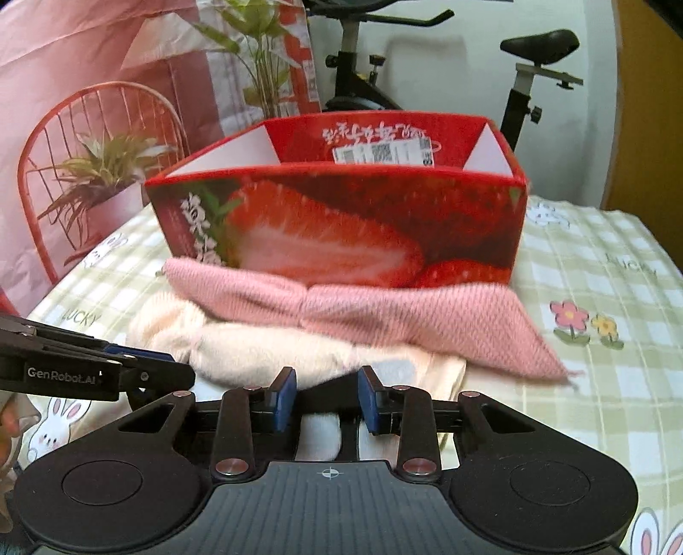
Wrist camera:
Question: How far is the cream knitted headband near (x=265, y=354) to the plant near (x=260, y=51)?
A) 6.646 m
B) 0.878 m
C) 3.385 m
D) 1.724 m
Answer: B

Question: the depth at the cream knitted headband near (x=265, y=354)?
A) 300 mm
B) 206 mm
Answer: B

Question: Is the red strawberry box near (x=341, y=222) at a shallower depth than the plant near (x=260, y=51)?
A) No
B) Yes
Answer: B

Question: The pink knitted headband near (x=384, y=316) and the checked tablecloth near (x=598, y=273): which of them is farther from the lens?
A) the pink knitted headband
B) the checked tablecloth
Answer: B

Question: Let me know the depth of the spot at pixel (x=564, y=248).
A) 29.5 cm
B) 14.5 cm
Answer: A

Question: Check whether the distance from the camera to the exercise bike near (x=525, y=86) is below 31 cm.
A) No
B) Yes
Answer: A

